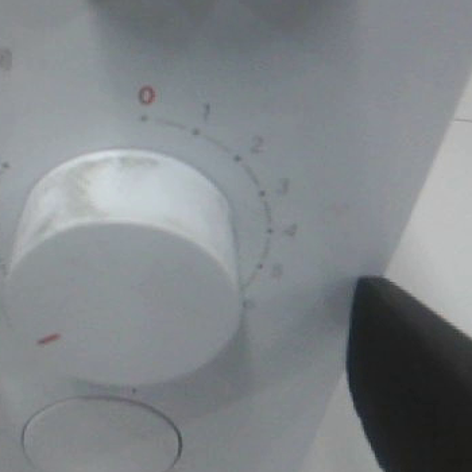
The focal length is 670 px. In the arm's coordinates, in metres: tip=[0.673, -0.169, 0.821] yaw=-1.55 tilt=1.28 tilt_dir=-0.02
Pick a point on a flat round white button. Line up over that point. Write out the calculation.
Flat round white button: pixel (100, 437)
Going straight down, the gripper lands at: (154, 318)
Gap right in the picture ≈ -0.005 m
Gap up in the picture ≈ 0.000 m
Picture right, in the arm's axes = (cos(yaw), sin(yaw)) = (cos(-1.55), sin(-1.55)) = (0.021, -1.000)
Picture up, in the arm's axes = (-sin(yaw), cos(yaw)) = (1.000, 0.021)
Move = gap right × picture right + gap up × picture up = -0.005 × (0.021, -1.000) + 0.000 × (1.000, 0.021) = (0.000, 0.005) m
New position = tip + move = (0.673, -0.169) + (0.000, 0.005) = (0.673, -0.164) m
Distance to move = √(0.000² + 0.005²) = 0.005 m
Lined up before the move (within 0.02 m)? 0.005 < 0.02, so yes
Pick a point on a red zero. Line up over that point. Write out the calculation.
Red zero: pixel (146, 95)
Going straight down, the gripper lands at: (154, 318)
Gap right in the picture ≈ -0.007 m
Gap up in the picture ≈ 0.006 m
Picture right, in the arm's axes = (cos(yaw), sin(yaw)) = (cos(-1.55), sin(-1.55)) = (0.021, -1.000)
Picture up, in the arm's axes = (-sin(yaw), cos(yaw)) = (1.000, 0.021)
Move = gap right × picture right + gap up × picture up = -0.007 × (0.021, -1.000) + 0.006 × (1.000, 0.021) = (0.006, 0.007) m
New position = tip + move = (0.673, -0.169) + (0.006, 0.007) = (0.679, -0.162) m
Distance to move = √(0.006² + 0.007²) = 0.009 m
Lined up before the move (within 0.02 m)? 0.009 < 0.02, so yes
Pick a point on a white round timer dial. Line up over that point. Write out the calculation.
White round timer dial: pixel (123, 277)
Going straight down, the gripper lands at: (154, 318)
Gap right in the picture ≈ -0.007 m
Gap up in the picture ≈ -0.010 m (as if seen from straight overhead; perspective puts the point's pixel above the landing spot)
Picture right, in the arm's axes = (cos(yaw), sin(yaw)) = (cos(-1.55), sin(-1.55)) = (0.021, -1.000)
Picture up, in the arm's axes = (-sin(yaw), cos(yaw)) = (1.000, 0.021)
Move = gap right × picture right + gap up × picture up = -0.007 × (0.021, -1.000) + (-0.010) × (1.000, 0.021) = (-0.010, 0.007) m
New position = tip + move = (0.673, -0.169) + (-0.010, 0.007) = (0.663, -0.162) m
Distance to move = √((-0.010)² + 0.007²) = 0.012 m
Lined up before the move (within 0.02 m)? 0.012 < 0.02, so yes
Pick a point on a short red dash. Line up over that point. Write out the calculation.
Short red dash: pixel (45, 339)
Going straight down, the gripper lands at: (154, 318)
Gap right in the picture ≈ -0.018 m
Gap up in the picture ≈ -0.012 m
Picture right, in the arm's axes = (cos(yaw), sin(yaw)) = (cos(-1.55), sin(-1.55)) = (0.021, -1.000)
Picture up, in the arm's axes = (-sin(yaw), cos(yaw)) = (1.000, 0.021)
Move = gap right × picture right + gap up × picture up = -0.018 × (0.021, -1.000) + (-0.012) × (1.000, 0.021) = (-0.012, 0.018) m
New position = tip + move = (0.673, -0.169) + (-0.012, 0.018) = (0.661, -0.151) m
Distance to move = √((-0.012)² + 0.018²) = 0.022 m
Lined up before the move (within 0.02 m)? 0.022 ≥ 0.02, so no
